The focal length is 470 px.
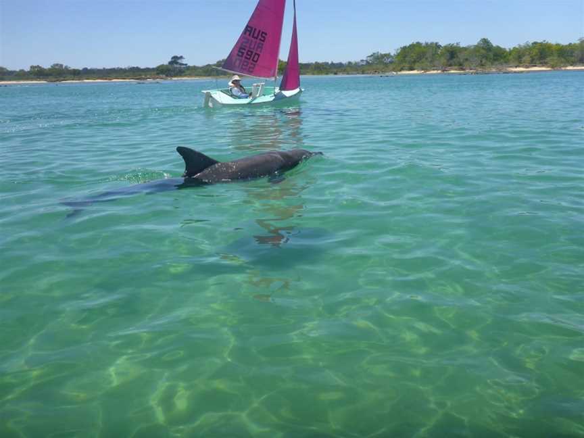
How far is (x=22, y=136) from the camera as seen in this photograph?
63.8 feet

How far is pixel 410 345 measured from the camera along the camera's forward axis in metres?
4.22

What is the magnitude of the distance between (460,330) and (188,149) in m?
6.54

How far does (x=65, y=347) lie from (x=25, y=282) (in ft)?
5.78

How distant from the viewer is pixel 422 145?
13.4 m

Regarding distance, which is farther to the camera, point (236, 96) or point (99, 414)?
point (236, 96)

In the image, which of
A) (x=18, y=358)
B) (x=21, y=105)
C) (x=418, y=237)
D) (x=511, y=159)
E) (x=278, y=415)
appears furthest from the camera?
(x=21, y=105)

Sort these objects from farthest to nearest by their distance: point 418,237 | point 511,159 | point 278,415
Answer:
point 511,159, point 418,237, point 278,415

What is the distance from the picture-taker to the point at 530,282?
17.0ft

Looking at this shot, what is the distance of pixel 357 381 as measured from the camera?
377 centimetres

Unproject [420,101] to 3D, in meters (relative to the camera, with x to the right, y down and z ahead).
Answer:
(8.87, -8.12, 32.62)

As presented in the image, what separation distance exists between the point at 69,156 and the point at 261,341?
11809mm

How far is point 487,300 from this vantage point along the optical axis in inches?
191

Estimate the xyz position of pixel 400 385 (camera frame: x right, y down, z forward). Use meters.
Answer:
(0.85, 1.31, 3.73)

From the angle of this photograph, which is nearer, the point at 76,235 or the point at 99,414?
the point at 99,414

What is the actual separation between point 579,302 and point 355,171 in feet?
20.8

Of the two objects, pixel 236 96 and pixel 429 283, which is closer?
pixel 429 283

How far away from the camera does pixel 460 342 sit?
4223mm

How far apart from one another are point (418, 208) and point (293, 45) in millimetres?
25777

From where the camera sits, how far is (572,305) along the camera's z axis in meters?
4.71

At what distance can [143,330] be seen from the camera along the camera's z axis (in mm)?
4504

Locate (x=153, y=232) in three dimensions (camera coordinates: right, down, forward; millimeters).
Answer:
(-2086, 199, 7148)

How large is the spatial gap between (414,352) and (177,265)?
3139mm
